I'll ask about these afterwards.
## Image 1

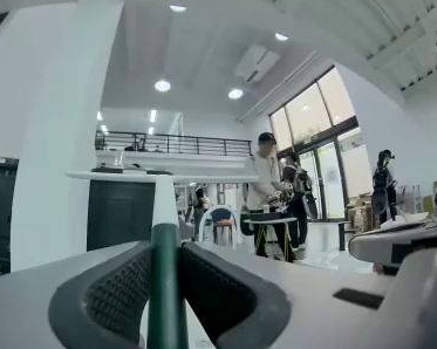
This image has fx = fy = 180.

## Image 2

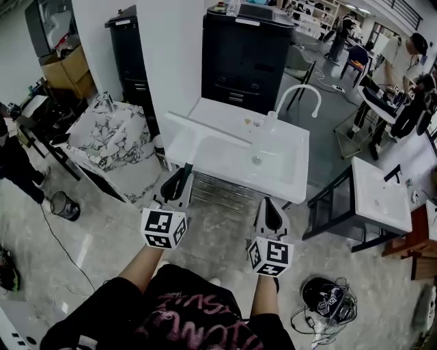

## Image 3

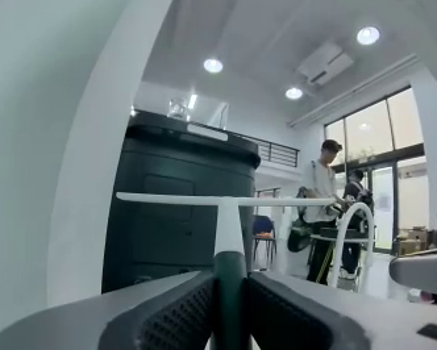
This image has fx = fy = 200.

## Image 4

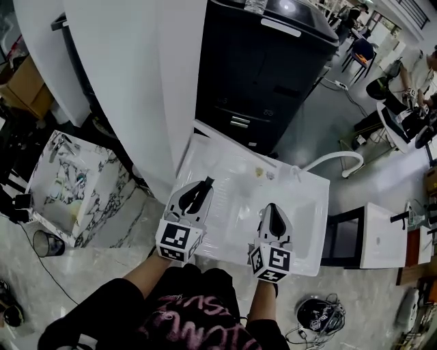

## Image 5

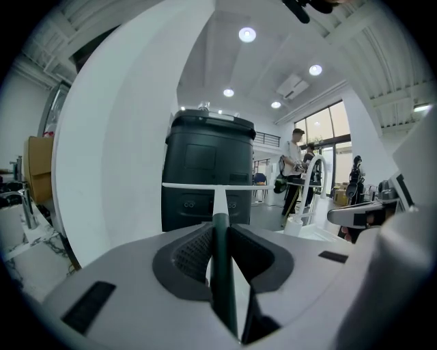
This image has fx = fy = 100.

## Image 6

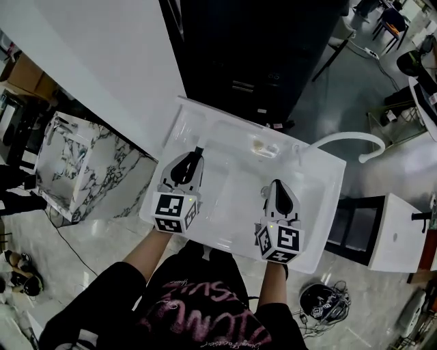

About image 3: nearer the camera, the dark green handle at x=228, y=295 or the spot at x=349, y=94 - The dark green handle at x=228, y=295.
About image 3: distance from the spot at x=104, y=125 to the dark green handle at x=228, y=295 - 0.267 m.
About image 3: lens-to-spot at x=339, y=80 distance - 5.168 m.
